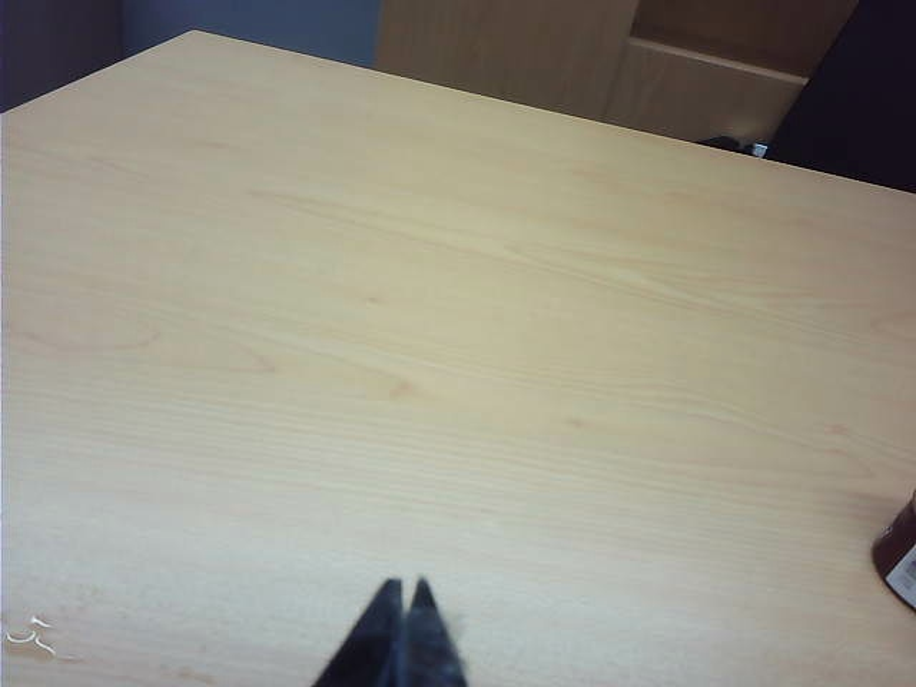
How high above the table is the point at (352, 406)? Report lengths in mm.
It's 0 mm up.

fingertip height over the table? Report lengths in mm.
The drop is 134 mm.

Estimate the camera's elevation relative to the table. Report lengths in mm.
It's 219 mm up.

